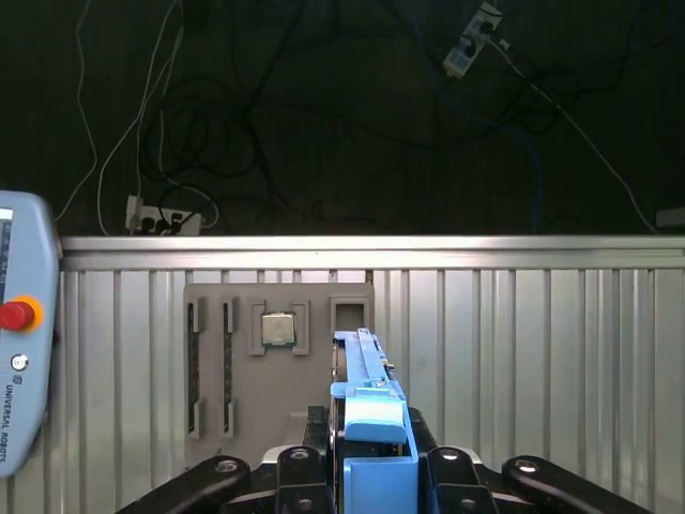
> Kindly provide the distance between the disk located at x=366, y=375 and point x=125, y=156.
Looks like 138.9 centimetres.
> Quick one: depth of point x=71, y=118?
Approximately 131.0 centimetres.
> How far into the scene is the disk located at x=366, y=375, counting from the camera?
Roughly 16.0 centimetres from the viewpoint.
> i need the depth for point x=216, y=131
130.9 centimetres, roughly.
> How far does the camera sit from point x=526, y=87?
It's roughly 131.2 centimetres from the lens.
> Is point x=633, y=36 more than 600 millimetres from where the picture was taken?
Yes
